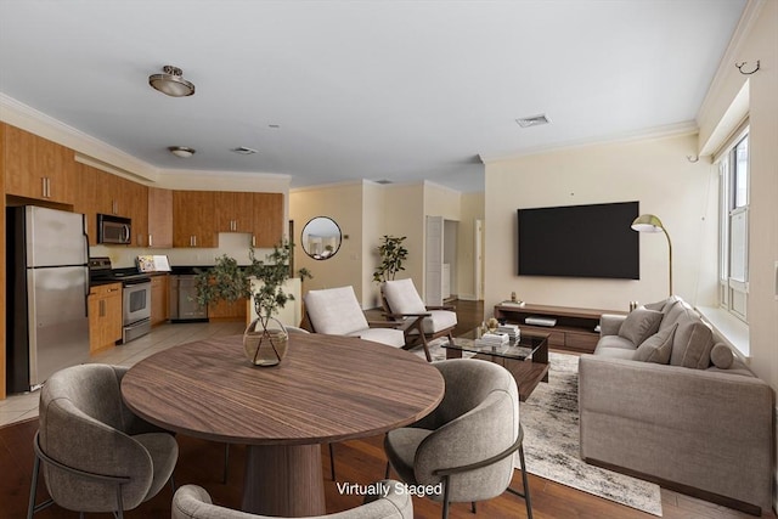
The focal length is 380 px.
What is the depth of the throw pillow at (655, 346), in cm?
225.0
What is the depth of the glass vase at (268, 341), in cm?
165.7
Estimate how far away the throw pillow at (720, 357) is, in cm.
202.0
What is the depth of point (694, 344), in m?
2.061
